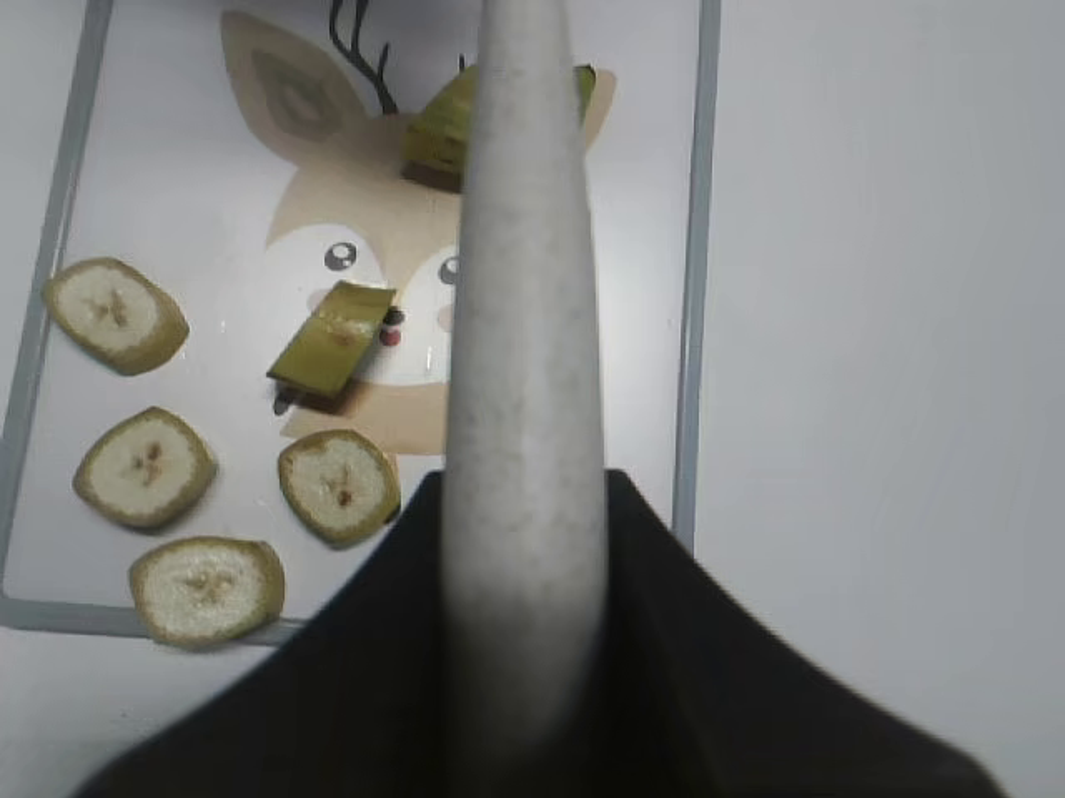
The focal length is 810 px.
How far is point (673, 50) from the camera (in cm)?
30.5
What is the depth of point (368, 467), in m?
0.253
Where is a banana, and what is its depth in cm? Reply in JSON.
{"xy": [120, 316], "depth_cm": 25.5}
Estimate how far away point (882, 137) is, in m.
0.310
